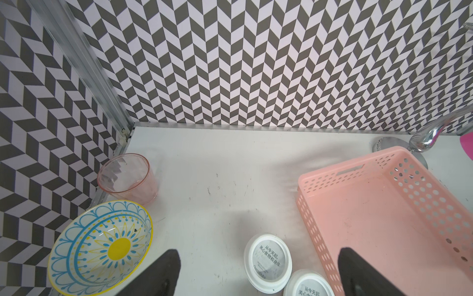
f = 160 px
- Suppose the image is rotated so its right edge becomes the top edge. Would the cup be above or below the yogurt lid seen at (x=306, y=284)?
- below
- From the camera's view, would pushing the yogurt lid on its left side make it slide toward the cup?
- no
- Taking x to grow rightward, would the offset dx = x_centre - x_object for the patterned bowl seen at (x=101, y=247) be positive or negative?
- positive
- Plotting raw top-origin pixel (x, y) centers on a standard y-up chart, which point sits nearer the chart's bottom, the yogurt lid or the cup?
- the cup
